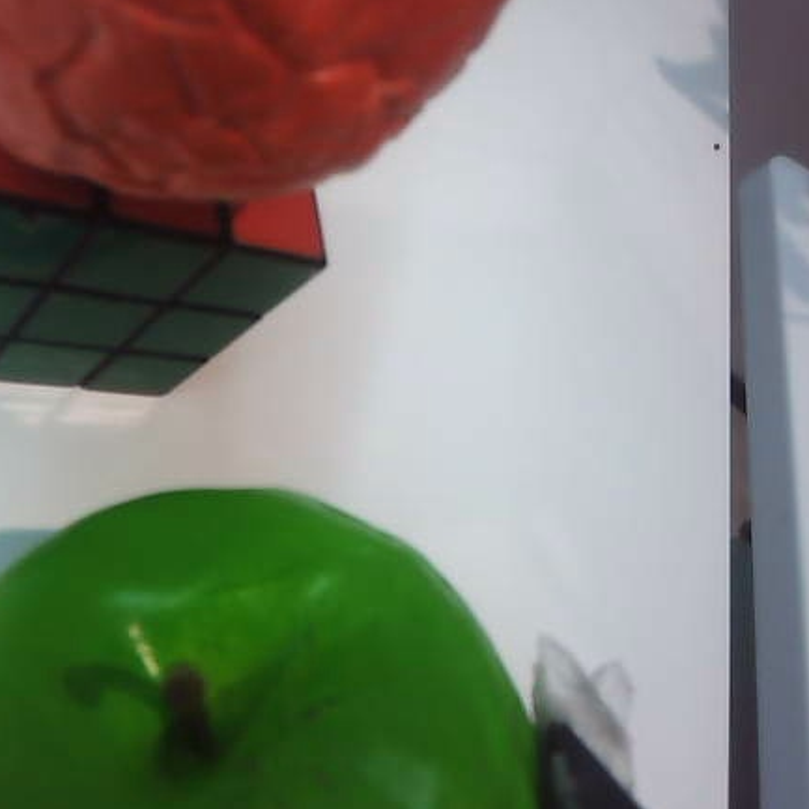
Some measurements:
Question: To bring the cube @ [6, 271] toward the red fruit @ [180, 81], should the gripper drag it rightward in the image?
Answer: yes

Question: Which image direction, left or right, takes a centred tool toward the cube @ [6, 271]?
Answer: left

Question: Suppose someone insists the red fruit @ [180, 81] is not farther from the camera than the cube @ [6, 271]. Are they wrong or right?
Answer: right

